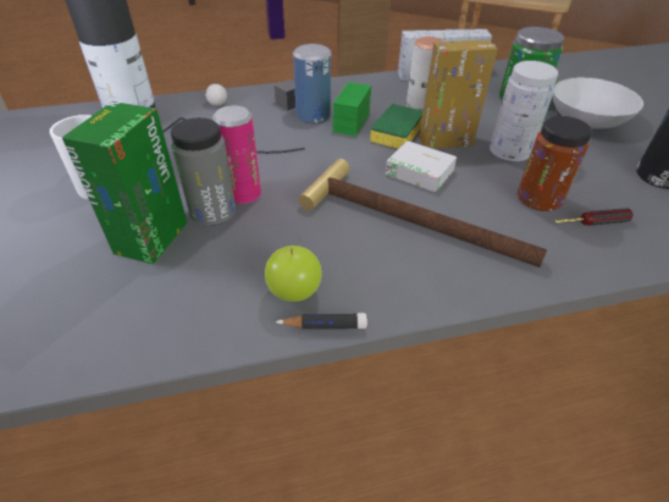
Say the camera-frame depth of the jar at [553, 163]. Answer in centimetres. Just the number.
64.4
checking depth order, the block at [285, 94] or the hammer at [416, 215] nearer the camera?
hammer
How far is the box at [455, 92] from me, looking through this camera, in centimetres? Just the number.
76.0
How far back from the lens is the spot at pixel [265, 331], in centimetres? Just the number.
53.5
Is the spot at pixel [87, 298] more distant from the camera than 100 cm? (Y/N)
N
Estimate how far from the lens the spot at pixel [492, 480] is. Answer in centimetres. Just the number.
101.8
